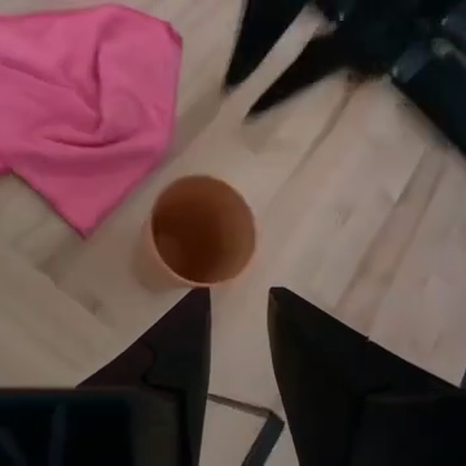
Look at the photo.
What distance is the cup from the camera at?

About 40.1 centimeters.

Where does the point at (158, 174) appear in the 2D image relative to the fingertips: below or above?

Above.

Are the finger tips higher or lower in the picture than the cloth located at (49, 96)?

Lower.

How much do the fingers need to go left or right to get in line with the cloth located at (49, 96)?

Left by 15.8 centimeters.

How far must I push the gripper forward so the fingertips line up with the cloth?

About 32.7 centimeters.

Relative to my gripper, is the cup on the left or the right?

Left.

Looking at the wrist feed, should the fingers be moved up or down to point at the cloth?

Up.

